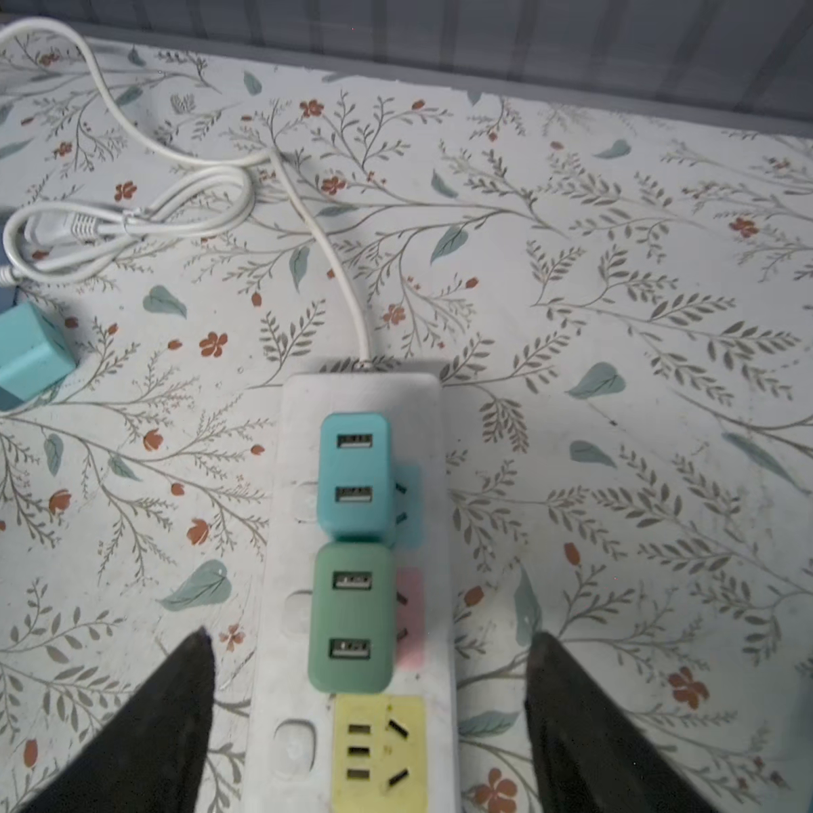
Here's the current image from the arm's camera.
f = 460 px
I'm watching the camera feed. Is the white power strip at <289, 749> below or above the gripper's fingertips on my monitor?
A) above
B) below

B

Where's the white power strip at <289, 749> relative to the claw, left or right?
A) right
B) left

B

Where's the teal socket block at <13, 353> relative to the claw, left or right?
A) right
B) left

B

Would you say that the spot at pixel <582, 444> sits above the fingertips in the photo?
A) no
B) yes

B

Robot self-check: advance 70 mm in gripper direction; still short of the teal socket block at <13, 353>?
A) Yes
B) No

A

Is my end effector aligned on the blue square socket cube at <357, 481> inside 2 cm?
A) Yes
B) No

A

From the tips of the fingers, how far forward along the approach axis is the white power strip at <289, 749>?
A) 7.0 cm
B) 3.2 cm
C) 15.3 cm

B

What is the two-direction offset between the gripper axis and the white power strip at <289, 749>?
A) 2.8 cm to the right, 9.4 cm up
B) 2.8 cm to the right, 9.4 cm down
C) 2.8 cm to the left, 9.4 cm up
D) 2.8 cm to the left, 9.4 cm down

D

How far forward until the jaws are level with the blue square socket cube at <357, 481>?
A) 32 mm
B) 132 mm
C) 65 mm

C

